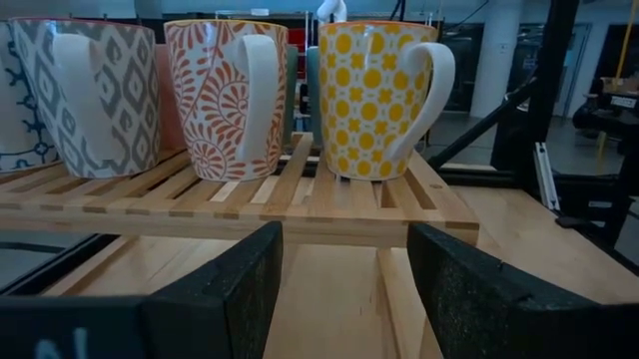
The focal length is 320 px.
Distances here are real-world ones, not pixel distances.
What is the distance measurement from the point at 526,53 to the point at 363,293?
5144mm

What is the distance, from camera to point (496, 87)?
4347 mm

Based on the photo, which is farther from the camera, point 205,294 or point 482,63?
point 482,63

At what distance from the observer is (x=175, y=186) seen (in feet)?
0.714

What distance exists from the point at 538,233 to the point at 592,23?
212.80 inches

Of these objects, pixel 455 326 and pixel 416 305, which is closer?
pixel 455 326

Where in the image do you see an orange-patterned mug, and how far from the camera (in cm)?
(225, 95), 20.6 cm

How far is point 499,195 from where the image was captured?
689 millimetres

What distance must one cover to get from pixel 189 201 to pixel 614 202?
0.904 metres

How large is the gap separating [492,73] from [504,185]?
4.280 m

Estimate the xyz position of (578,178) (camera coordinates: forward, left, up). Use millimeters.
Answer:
(728, -585, 9)

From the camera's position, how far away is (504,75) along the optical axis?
14.060 ft

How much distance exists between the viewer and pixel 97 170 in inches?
9.16

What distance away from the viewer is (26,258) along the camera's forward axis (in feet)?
1.350

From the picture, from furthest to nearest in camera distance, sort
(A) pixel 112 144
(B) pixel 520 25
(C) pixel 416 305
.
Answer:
1. (B) pixel 520 25
2. (C) pixel 416 305
3. (A) pixel 112 144

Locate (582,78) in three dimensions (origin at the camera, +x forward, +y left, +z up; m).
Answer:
(4.433, -3.620, 1.443)

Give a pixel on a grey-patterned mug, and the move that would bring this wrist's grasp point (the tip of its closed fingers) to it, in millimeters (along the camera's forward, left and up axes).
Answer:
(95, 91), offset (93, 153, 77)

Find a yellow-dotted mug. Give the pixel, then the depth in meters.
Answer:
(374, 95), 0.208 meters

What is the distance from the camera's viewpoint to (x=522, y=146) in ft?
2.349

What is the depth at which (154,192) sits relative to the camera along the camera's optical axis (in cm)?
20.9
